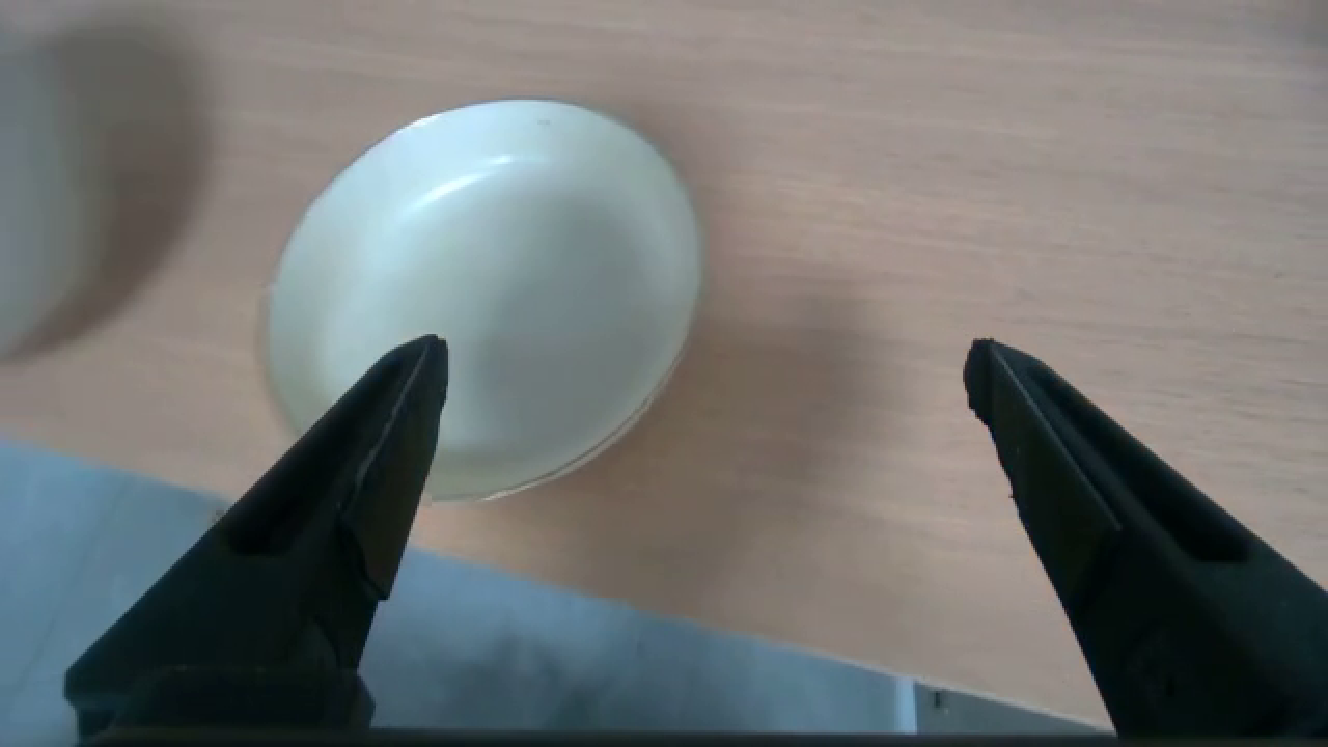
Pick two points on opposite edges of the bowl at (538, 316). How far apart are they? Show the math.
Real size ≈ 12.9 cm
Edges: (311, 204), (666, 379)
Size in the image = √((666 - 311)² + (379 - 204)²) = 396 px
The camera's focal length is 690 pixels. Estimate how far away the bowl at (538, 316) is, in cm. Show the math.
Distance = focal length × real size / size in the image = 690 × 12.9 / 396 = 22.5 cm
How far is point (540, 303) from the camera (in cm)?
22.8
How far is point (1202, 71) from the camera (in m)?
0.25
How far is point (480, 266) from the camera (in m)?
0.24
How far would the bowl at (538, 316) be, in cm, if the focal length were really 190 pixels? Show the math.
Distance = focal length × real size / size in the image = 190 × 12.9 / 396 = 6.2 cm
